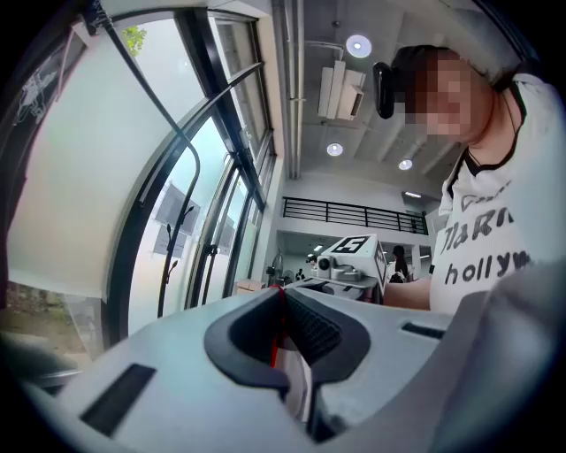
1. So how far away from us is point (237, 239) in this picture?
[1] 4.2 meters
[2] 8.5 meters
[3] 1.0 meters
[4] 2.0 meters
4
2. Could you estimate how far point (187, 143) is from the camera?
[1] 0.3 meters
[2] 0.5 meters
2
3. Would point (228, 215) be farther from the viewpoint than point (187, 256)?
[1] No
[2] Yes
2
